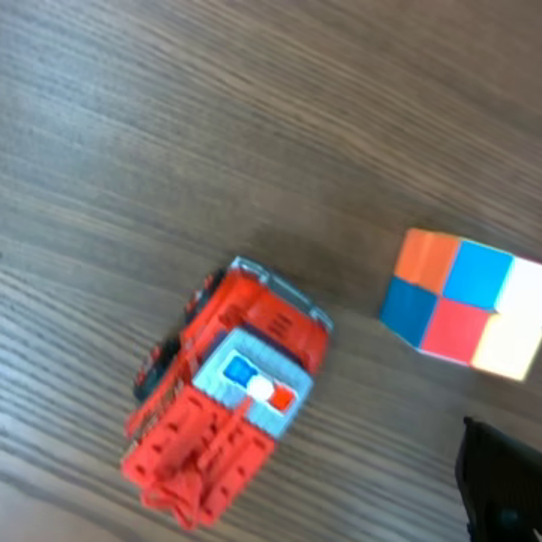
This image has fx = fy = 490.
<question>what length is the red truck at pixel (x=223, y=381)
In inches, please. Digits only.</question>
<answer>4.2</answer>
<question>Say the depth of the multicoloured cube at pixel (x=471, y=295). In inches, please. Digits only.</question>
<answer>7.8</answer>
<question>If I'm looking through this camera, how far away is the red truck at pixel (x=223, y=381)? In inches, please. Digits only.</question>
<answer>7.1</answer>
